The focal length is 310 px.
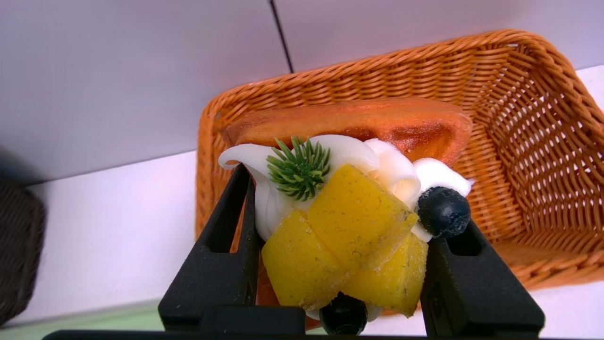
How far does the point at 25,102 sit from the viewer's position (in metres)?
0.27

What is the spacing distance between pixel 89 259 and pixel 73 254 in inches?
0.96

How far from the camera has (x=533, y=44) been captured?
240 mm

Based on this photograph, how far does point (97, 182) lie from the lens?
0.37m

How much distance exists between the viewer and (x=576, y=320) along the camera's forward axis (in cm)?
23.7

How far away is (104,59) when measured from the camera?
242 millimetres

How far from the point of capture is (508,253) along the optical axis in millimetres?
231

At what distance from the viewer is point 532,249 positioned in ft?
0.74

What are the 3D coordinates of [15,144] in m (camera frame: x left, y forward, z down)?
(0.305, 0.320, -0.029)

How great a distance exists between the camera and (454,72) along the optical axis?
270 millimetres

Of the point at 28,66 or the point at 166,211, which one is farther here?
the point at 166,211

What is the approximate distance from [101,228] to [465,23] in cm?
41.8

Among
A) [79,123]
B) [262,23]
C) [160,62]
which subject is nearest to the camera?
[262,23]

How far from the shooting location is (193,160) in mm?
363

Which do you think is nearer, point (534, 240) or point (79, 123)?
point (534, 240)

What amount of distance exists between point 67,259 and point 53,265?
0.02 m

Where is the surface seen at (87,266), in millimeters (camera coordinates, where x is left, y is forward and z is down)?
(235, 328, 102)

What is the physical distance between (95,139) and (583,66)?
20.63 inches

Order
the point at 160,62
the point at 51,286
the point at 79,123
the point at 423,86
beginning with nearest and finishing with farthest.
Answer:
the point at 160,62, the point at 423,86, the point at 79,123, the point at 51,286

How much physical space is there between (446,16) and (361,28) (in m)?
0.07

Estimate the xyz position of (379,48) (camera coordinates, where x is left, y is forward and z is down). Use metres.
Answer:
(-0.063, 0.258, -0.105)

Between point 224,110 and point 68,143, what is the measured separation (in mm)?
194

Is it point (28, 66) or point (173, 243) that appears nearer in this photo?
point (28, 66)
